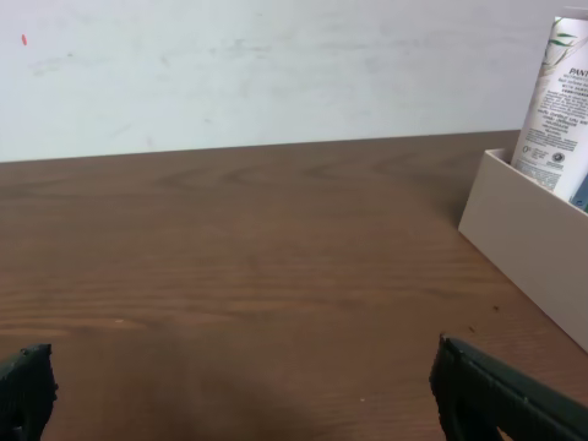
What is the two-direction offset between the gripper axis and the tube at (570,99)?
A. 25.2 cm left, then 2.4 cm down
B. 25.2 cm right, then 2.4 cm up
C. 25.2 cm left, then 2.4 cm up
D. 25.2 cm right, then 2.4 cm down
B. 25.2 cm right, then 2.4 cm up
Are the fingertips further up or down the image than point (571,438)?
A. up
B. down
A. up
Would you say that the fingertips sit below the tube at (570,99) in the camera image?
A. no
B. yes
B. yes
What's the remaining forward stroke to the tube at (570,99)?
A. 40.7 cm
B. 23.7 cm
B. 23.7 cm
